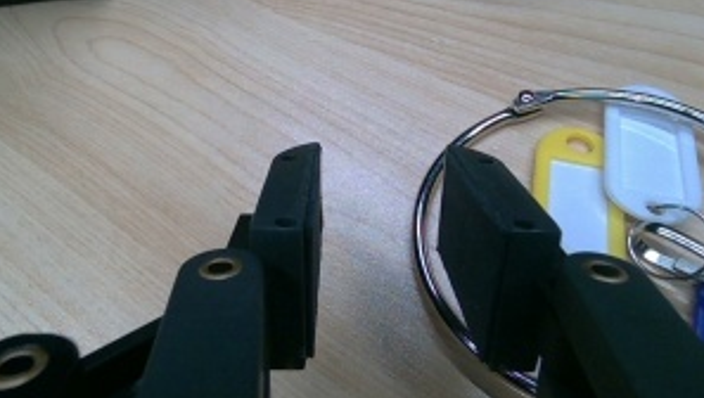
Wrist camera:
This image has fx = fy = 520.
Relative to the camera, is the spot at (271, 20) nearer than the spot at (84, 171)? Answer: nope
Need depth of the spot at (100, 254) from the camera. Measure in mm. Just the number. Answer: 135
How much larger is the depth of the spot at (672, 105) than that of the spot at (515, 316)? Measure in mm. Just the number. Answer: 61
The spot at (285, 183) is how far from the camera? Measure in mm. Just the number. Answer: 87
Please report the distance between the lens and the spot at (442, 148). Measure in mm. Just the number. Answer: 145
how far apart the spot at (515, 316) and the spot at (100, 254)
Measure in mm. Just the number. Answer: 107
